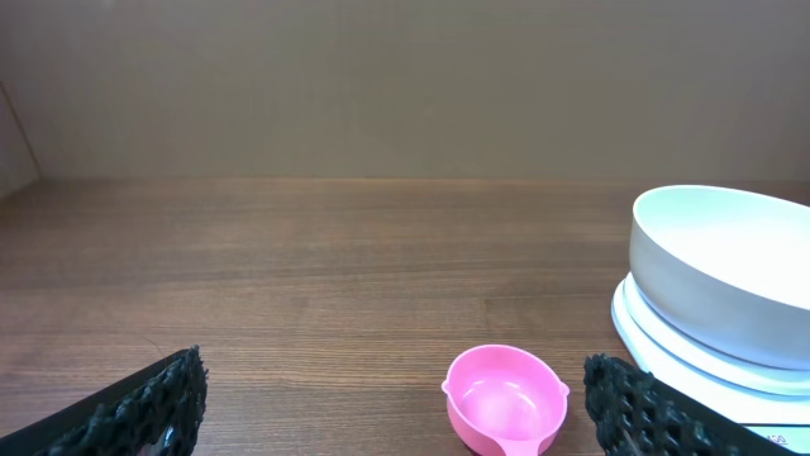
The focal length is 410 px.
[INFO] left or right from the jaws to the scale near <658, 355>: right
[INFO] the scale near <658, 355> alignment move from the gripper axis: right by 18cm and down by 14cm
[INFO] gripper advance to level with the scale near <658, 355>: 15cm
